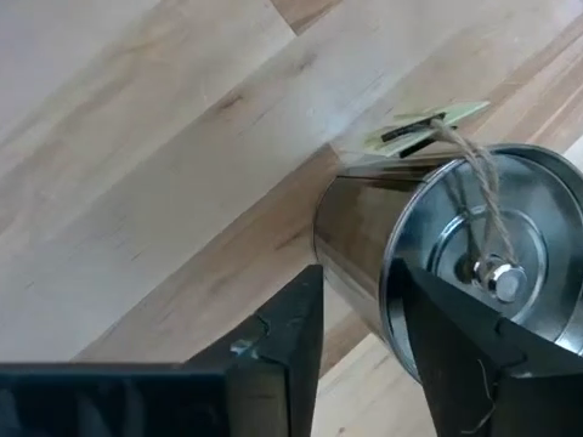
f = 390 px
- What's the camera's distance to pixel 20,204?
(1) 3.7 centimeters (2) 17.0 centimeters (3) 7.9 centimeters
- (2) 17.0 centimeters
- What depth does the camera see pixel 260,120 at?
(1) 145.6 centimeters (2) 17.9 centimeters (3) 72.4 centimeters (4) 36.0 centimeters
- (2) 17.9 centimeters
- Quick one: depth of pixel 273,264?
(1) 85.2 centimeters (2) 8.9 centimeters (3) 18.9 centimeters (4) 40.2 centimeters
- (3) 18.9 centimeters
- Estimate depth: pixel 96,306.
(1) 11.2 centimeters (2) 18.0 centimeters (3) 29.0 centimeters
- (2) 18.0 centimeters
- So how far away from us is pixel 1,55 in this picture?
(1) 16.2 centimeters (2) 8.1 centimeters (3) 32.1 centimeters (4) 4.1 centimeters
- (1) 16.2 centimeters
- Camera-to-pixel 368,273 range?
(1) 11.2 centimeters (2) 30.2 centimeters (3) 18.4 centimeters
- (1) 11.2 centimeters
